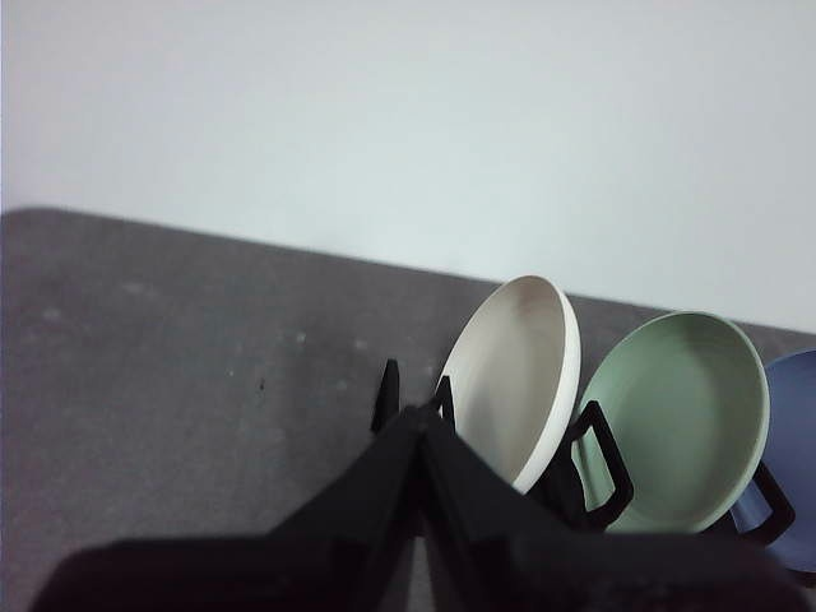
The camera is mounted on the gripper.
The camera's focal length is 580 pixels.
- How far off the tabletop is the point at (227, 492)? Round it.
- About 0 cm.
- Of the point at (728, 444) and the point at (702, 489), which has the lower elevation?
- The point at (702, 489).
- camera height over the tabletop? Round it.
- About 39 cm.
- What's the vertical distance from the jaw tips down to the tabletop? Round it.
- About 30 cm.
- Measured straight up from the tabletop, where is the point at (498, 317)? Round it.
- About 12 cm.
